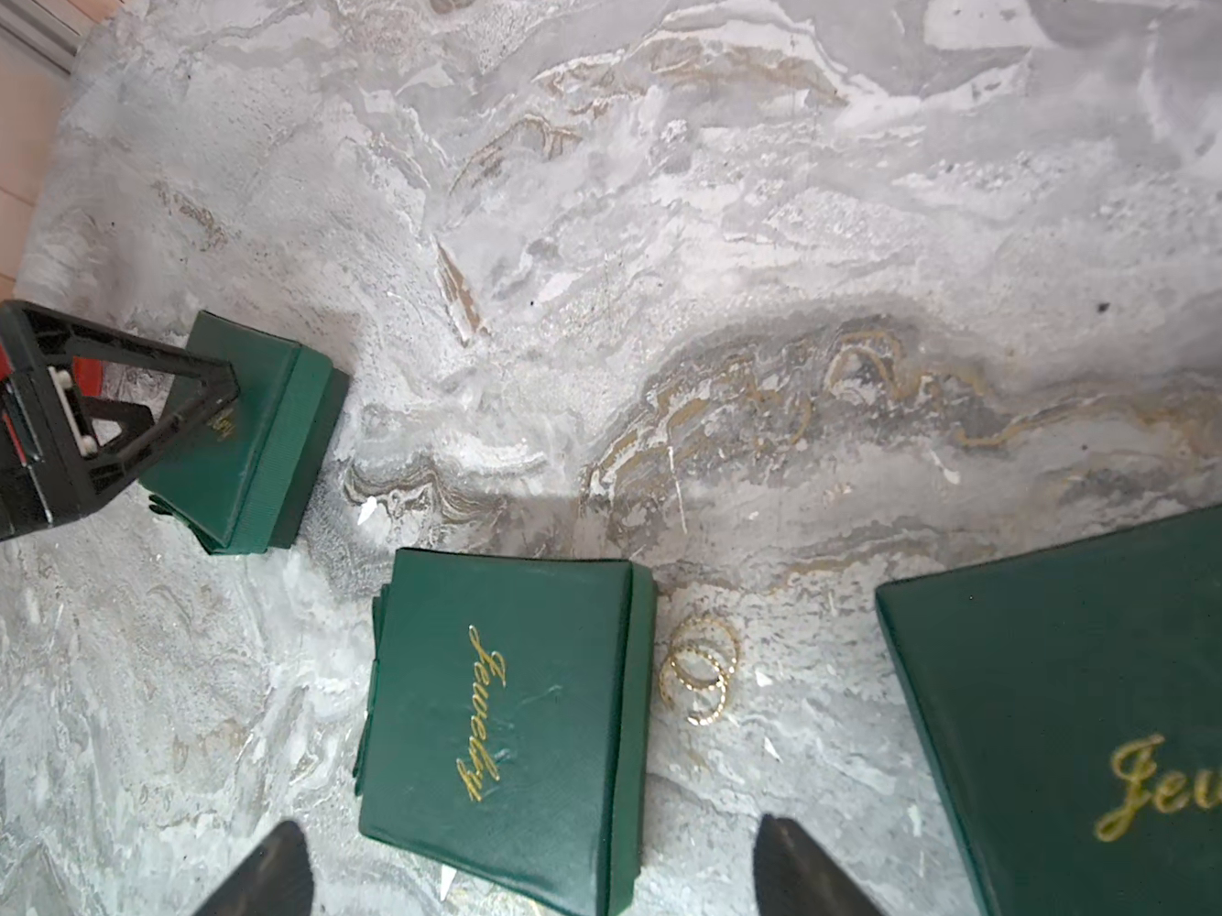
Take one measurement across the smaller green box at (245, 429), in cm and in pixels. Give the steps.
Real size ≈ 9.0 cm
Endpoints: (205, 547), (277, 337)
Apparent size = √((277 - 205)² + (547 - 337)²) = 222 px
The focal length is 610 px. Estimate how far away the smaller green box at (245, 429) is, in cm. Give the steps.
Distance = focal length · real size / apparent size = 610 · 9.0 / 222 = 24.7 cm
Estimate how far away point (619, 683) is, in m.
0.161
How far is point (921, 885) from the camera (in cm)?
14.9
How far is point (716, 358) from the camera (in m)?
0.200
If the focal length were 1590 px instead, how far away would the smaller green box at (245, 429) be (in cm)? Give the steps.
Distance = focal length · real size / apparent size = 1590 · 9.0 / 222 = 64.5 cm
